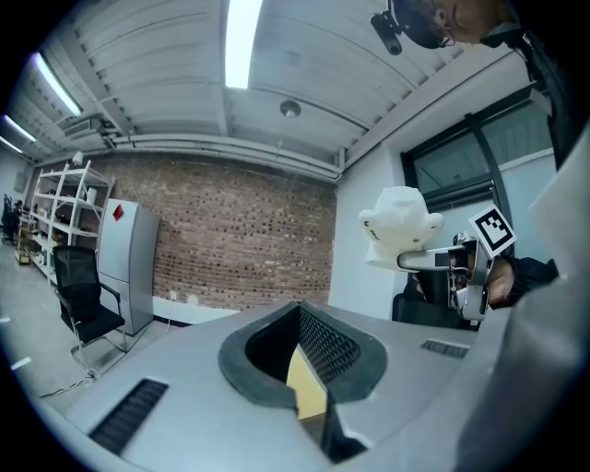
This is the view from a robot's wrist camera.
### Depth of the spot at pixel x=309, y=176 from the viewer, in meters? Format: JSON
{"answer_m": 2.19}

### Depth of the spot at pixel x=287, y=179 from the viewer, in meters? Format: JSON
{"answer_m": 2.07}

### Depth of the spot at pixel x=393, y=142 from the viewer, in meters? Format: JSON
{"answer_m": 1.26}

### Depth of the spot at pixel x=244, y=238 from the viewer, in meters? Format: JSON
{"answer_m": 1.79}

